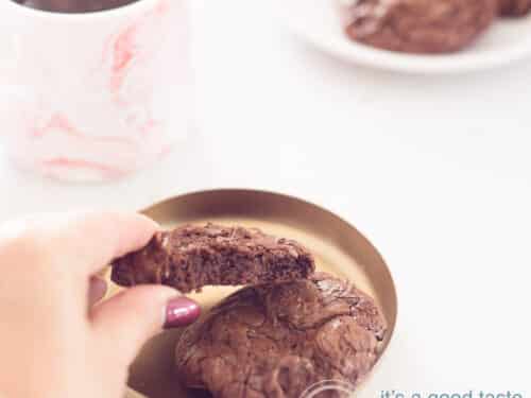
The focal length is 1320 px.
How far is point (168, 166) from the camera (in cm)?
58.2
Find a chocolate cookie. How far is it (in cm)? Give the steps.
Location: (213, 258)
Endpoints: (114, 262), (311, 256)
Span in the image = √((311 − 114)² + (262 − 256)²) = 197 px
Physical span ≈ 6.8 cm
Distance = focal length × physical span / span in the image = 1320 × 6.8 / 197 = 45.6 cm
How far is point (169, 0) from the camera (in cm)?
51.8
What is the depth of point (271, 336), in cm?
46.4
